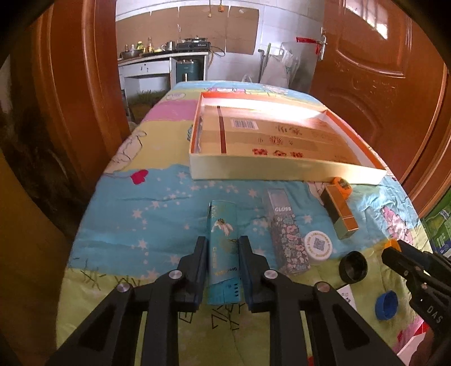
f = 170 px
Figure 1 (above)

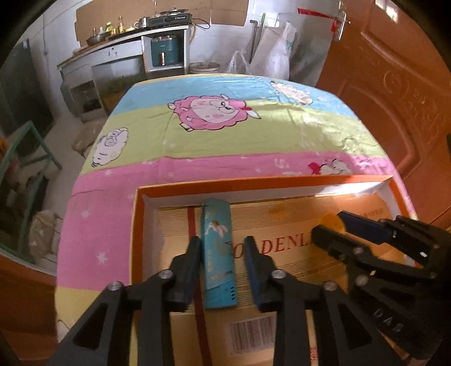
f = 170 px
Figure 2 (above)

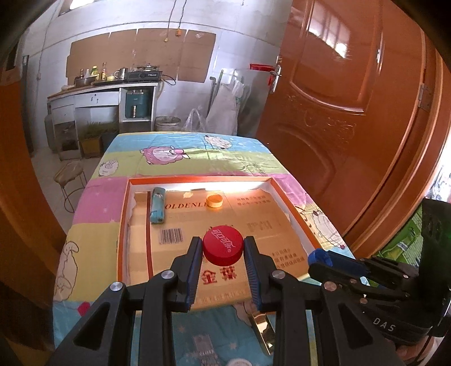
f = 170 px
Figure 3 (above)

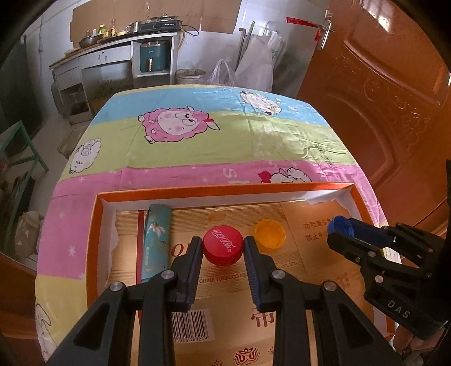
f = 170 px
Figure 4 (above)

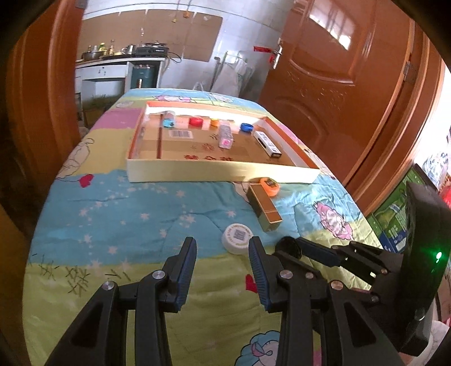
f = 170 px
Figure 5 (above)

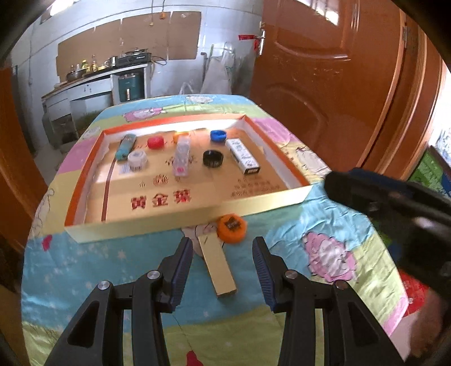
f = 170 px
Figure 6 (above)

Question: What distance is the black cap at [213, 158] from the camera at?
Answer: roughly 0.244 m

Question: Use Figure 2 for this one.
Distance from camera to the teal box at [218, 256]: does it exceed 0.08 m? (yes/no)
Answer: yes

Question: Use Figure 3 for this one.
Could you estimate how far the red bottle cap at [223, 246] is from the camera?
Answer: roughly 0.118 m

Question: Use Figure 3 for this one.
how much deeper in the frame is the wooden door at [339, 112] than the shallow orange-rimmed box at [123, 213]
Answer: roughly 0.285 m

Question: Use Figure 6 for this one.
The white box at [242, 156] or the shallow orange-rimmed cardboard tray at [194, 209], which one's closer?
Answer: the shallow orange-rimmed cardboard tray

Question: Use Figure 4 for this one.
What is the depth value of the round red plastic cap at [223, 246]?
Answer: roughly 0.117 m

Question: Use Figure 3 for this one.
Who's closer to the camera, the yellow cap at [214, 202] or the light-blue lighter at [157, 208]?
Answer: the light-blue lighter

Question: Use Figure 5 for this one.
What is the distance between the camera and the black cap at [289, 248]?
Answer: roughly 0.166 m

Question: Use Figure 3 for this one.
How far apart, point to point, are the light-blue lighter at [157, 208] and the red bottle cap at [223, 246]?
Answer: roughly 0.180 m

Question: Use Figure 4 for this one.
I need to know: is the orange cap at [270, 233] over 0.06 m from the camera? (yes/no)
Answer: yes

